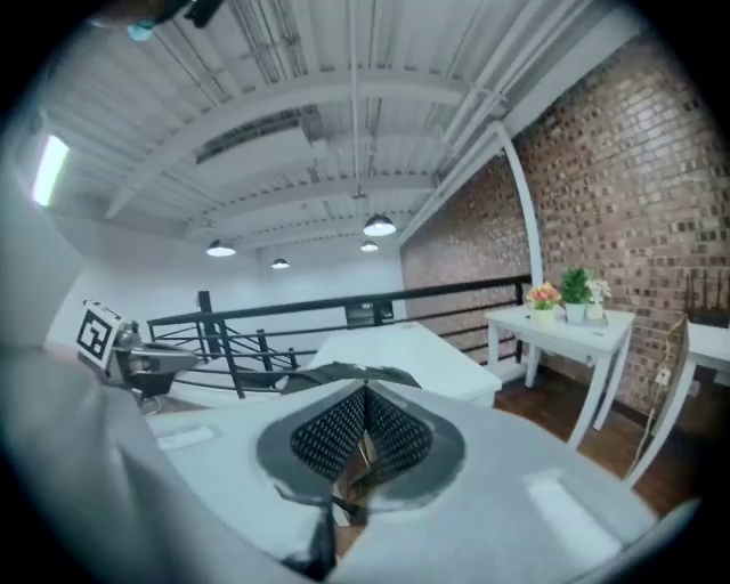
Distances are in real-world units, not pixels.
As the crow flies, the point at <514, 188> to the point at <444, 208> is 1.7 meters.
The point at <514, 188> appears at a camera distance of 1.3 meters.
From the look of it, the point at <444, 208> is 2.9 meters from the camera.
The point at <493, 261> is at a depth of 1.9 meters.
The range from the camera to the point at <329, 284> is 6.1 meters.
Between the point at <254, 232> and the point at <370, 275>, the nearer to the camera turns out to be the point at <254, 232>.
Looking through the camera, the point at <503, 294> is about 1.8 meters away.
The distance from the point at <370, 275> to the point at <493, 261> is 4.6 meters.
